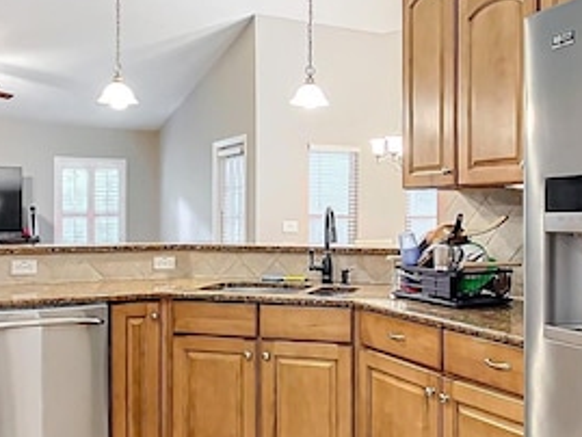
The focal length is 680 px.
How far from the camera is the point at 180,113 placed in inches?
339

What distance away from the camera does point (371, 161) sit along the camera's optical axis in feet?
22.5

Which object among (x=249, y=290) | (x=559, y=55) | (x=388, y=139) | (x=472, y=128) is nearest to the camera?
(x=559, y=55)

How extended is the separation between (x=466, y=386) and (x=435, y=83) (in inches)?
49.3

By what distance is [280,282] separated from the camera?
3.57 meters

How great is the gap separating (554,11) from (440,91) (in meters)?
1.15

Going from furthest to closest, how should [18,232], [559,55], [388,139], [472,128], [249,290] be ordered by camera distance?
[18,232], [388,139], [249,290], [472,128], [559,55]

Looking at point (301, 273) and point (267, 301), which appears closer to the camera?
point (267, 301)

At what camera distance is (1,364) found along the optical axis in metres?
2.88

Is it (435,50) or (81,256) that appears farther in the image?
(81,256)

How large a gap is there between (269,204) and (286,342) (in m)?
3.46

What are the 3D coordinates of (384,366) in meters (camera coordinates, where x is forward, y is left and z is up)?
(2.71, -0.37, -0.59)

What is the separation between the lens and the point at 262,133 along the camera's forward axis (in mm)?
6381

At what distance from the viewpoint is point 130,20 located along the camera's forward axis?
615 centimetres

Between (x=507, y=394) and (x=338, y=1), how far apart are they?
4.76 m

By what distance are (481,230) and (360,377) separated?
2.79ft

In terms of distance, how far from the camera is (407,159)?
3.02 meters

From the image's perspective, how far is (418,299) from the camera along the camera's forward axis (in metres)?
2.79

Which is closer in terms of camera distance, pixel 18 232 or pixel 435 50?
pixel 435 50

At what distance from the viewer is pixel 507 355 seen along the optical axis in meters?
2.07

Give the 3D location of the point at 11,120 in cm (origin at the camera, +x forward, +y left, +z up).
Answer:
(900, 366, 130)

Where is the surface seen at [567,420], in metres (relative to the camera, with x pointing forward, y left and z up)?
(1.60, -0.66, -0.48)

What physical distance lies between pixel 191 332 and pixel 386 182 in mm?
4135
